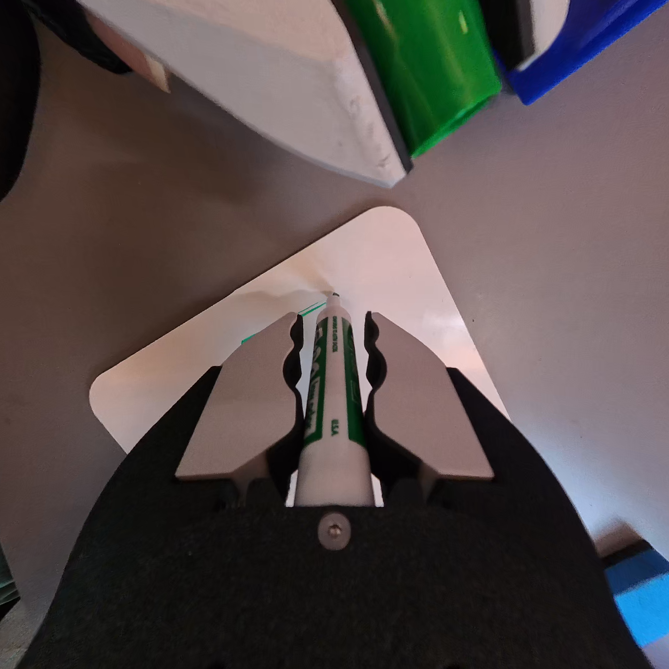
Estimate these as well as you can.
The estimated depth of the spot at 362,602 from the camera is 0.042 meters.
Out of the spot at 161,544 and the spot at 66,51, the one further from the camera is the spot at 66,51.
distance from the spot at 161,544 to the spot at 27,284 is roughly 0.203 meters
